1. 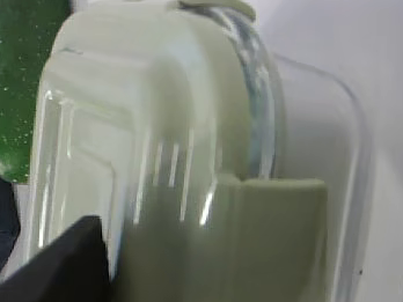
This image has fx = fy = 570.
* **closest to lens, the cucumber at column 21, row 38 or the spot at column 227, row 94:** the spot at column 227, row 94
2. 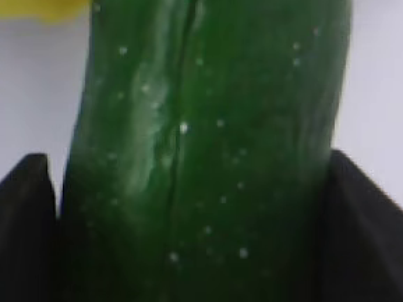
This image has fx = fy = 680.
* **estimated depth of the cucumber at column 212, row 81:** 9.2 centimetres
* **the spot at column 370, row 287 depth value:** 8.9 centimetres
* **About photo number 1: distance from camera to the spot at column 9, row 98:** 29.4 centimetres
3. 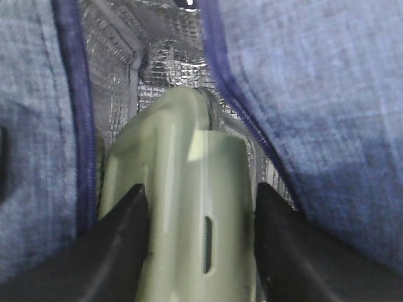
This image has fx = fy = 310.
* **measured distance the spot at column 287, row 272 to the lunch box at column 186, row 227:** 3.2 centimetres
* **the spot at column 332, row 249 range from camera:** 7.5 centimetres
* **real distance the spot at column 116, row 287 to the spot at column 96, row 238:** 1.3 centimetres
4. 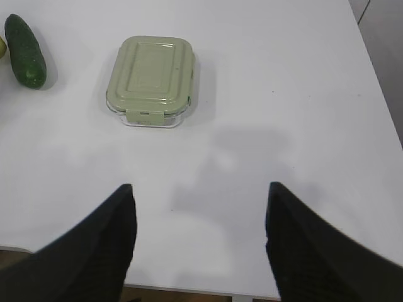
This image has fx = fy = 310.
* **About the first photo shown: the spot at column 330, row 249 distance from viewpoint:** 15.4 centimetres
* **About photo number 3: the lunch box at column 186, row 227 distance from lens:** 9.6 centimetres
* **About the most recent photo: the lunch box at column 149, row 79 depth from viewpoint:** 39.0 centimetres
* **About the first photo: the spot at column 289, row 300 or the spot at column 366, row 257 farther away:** the spot at column 366, row 257
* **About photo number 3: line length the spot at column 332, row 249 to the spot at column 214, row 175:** 3.8 centimetres
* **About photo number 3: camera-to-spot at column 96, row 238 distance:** 8.0 centimetres
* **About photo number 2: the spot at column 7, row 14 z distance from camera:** 13.3 centimetres
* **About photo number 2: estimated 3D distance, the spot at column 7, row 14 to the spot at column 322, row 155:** 6.9 centimetres
